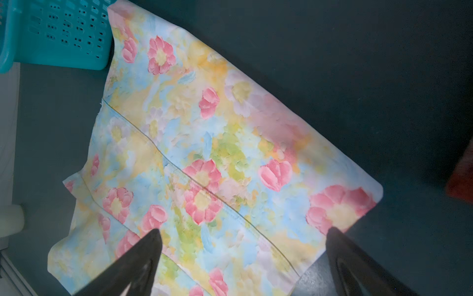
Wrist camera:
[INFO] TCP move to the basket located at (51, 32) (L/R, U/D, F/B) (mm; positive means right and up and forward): (-224, +110, +174)
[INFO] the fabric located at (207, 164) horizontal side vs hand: left
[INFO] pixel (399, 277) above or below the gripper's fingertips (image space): below
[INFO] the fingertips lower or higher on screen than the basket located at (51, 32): lower
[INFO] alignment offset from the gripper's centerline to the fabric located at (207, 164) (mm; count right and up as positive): (-38, -23)
